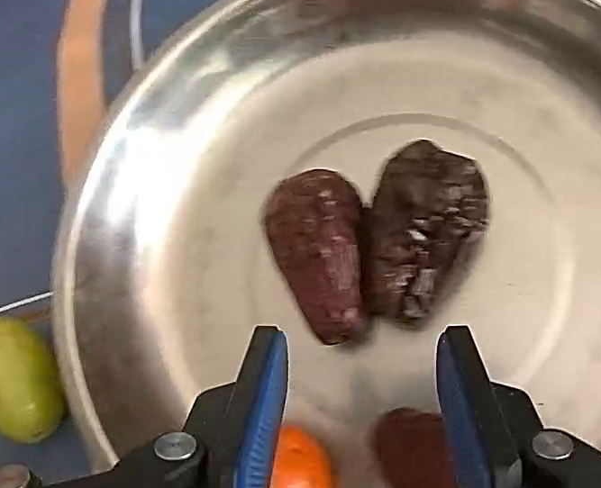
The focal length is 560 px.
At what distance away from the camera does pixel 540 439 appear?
0.075 meters

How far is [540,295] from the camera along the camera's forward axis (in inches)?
6.54

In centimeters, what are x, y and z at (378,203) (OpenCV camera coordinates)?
(2.3, -1.2, 16.0)

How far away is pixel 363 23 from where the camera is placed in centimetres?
20.2

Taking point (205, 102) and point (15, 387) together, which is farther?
point (205, 102)

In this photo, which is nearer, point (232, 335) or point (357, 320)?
point (357, 320)

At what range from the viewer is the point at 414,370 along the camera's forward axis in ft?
0.559

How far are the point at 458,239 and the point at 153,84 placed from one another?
12.3cm

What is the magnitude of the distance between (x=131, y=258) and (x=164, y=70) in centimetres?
7.0

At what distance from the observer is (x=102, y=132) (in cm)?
19.3

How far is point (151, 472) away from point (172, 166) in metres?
0.148

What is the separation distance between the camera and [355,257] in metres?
0.163

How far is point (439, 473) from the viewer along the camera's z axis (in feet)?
0.442

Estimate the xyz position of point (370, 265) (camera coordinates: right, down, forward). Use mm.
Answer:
(21, 6, 161)

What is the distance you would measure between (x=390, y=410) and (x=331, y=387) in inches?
0.82

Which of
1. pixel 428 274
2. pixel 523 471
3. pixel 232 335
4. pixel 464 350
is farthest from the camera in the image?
pixel 232 335

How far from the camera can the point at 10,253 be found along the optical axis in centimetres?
22.6

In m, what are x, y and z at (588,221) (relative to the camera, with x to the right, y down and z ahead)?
(0.096, -0.006, 0.167)

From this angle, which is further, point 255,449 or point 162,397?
point 162,397

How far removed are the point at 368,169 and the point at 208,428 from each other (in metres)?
0.128

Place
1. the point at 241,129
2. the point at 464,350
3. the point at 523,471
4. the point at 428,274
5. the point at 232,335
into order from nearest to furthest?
the point at 523,471 → the point at 464,350 → the point at 428,274 → the point at 232,335 → the point at 241,129

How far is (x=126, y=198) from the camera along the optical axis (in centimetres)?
19.6
